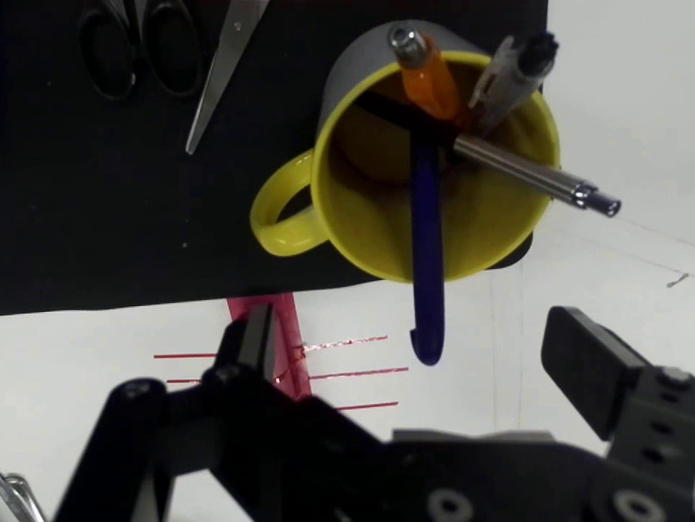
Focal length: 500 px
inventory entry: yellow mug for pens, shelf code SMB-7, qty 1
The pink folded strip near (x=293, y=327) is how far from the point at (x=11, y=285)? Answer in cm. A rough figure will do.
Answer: It's about 19 centimeters.
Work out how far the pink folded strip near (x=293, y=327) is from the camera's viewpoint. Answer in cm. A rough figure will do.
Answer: The pink folded strip near (x=293, y=327) sits about 32 centimeters away.
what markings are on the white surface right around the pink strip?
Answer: thin red lines
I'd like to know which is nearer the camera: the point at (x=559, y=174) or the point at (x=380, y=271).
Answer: I'd say the point at (x=559, y=174).
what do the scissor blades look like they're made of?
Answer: shiny metal
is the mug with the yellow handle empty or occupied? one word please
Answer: occupied
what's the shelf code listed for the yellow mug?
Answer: the shelf code listed for the yellow mug is SMB-7.
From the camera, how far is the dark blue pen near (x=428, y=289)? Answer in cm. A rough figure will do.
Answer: I'd estimate 17 centimeters.
